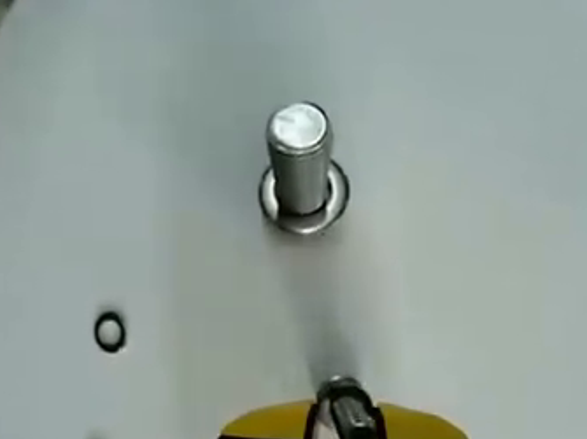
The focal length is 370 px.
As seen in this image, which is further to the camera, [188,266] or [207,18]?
[207,18]

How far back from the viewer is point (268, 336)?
0.147 metres

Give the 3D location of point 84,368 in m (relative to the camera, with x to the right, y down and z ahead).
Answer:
(-0.100, 0.067, 0.145)

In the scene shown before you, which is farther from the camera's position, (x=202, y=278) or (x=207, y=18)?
(x=207, y=18)

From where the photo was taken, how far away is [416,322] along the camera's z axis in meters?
0.146

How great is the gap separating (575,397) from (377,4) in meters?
0.255

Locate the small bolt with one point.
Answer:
(351,413)

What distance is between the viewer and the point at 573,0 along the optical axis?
0.722 feet

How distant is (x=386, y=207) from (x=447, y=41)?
12.2cm

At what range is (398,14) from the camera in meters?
0.203

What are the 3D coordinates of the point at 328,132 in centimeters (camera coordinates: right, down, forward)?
(0.9, -2.4, 10.1)

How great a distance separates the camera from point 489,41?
0.196 m

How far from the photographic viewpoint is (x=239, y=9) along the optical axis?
20.8 cm

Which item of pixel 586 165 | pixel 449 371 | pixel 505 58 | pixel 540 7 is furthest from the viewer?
pixel 540 7

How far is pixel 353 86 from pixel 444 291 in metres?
0.112

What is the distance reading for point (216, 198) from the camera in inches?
6.58

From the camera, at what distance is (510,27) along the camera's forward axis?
0.663ft

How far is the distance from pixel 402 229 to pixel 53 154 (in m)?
0.194
